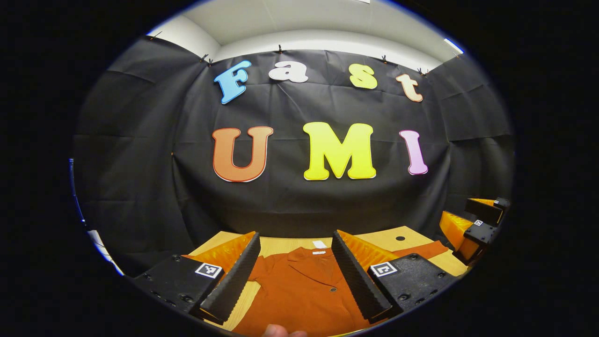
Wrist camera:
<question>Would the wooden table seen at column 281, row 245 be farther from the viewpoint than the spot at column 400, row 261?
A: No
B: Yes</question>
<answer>B</answer>
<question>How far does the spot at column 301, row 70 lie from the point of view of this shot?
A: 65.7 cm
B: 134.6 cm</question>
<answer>A</answer>
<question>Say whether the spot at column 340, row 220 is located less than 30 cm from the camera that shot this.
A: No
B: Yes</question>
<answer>A</answer>
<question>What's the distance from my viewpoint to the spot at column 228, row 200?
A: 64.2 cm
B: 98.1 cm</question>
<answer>A</answer>
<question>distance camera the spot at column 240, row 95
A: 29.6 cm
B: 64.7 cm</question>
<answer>B</answer>
